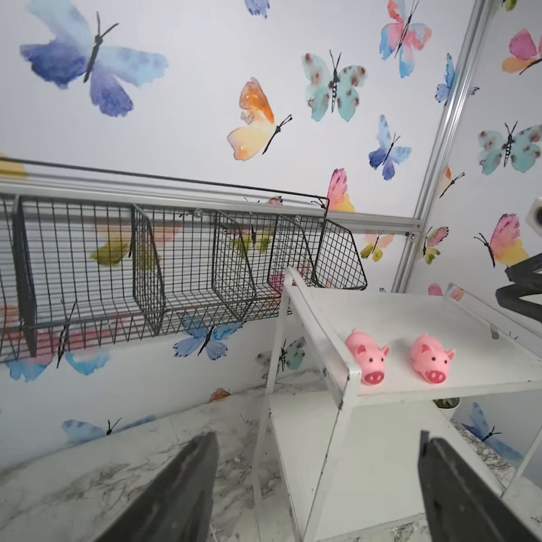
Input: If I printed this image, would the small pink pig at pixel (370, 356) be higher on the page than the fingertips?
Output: yes
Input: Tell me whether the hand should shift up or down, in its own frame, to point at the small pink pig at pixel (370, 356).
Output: down
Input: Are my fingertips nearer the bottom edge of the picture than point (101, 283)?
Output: yes
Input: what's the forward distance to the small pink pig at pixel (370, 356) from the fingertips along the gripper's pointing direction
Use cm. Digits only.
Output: 13.2
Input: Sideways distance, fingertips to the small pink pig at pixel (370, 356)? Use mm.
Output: 45 to the right
